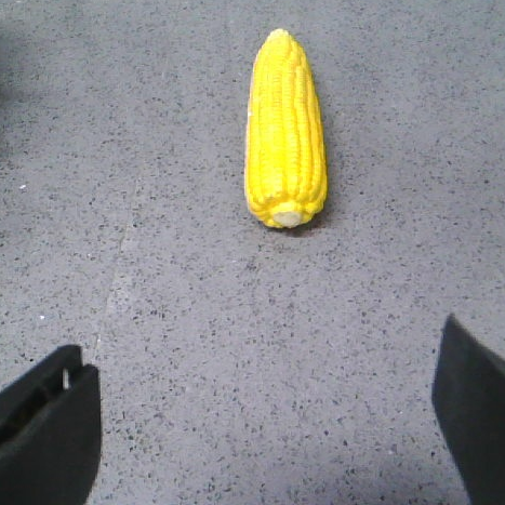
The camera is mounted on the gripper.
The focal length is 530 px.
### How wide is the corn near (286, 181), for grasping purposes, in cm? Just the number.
4.8

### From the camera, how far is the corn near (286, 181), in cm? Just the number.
31.1

